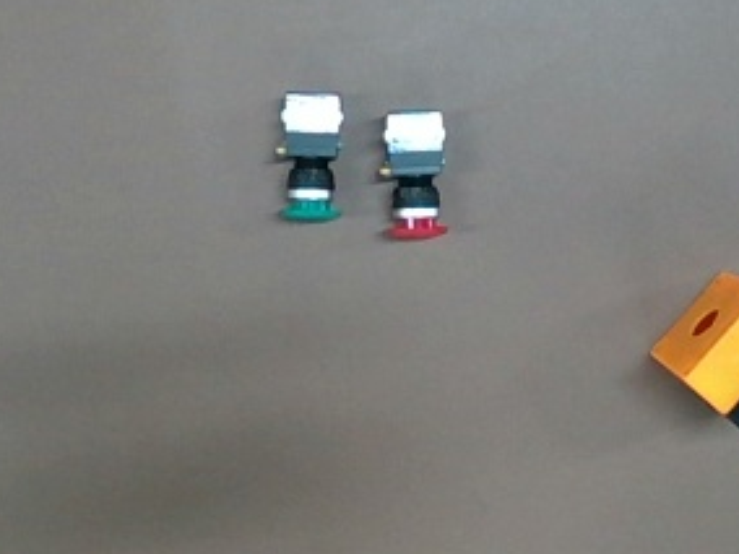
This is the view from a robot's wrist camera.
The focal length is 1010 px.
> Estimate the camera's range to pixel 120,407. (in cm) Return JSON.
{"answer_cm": 66.2}
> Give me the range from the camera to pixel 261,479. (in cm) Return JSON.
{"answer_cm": 67.0}
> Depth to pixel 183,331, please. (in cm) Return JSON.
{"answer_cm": 65.5}
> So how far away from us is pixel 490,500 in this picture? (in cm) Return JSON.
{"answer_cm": 67.4}
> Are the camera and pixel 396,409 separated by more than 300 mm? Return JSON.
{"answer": true}
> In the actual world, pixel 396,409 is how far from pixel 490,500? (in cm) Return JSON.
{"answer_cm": 8.8}
